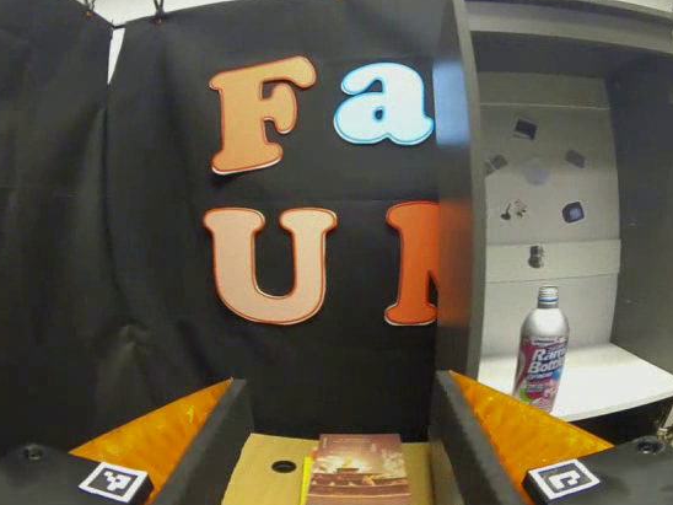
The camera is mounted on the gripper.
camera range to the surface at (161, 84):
93.9 centimeters.
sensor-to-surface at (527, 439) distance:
9.7 centimeters.
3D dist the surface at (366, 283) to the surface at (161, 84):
83.5 centimeters.
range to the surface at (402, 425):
89.6 centimeters.
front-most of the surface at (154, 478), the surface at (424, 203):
The surface at (154, 478).
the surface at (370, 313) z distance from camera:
87.6 centimeters.
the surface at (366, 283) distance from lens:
87.0 centimeters.
